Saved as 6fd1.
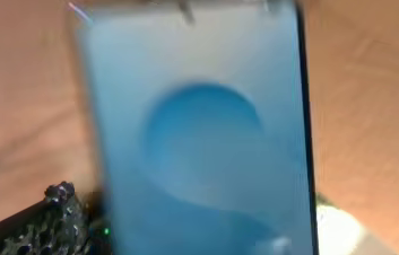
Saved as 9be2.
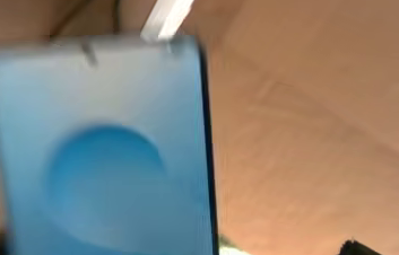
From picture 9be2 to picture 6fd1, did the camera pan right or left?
left
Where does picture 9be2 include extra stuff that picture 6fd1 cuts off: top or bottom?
top
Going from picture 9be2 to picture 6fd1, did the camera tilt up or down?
down
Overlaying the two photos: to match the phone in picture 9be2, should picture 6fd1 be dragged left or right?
left
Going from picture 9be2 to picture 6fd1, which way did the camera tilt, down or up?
down
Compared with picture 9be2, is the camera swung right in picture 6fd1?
no
